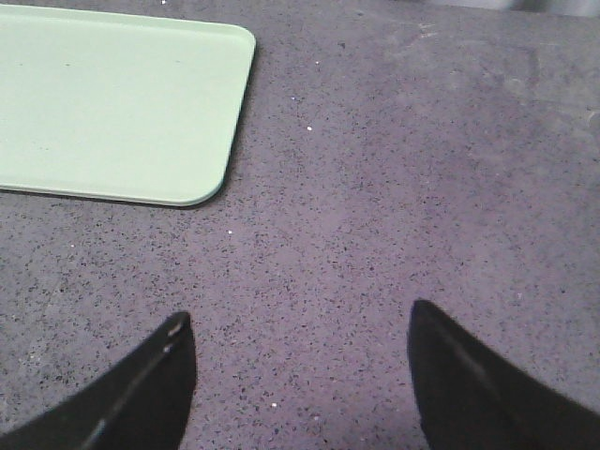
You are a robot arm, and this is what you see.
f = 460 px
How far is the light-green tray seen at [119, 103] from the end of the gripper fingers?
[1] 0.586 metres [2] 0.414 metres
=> [2]
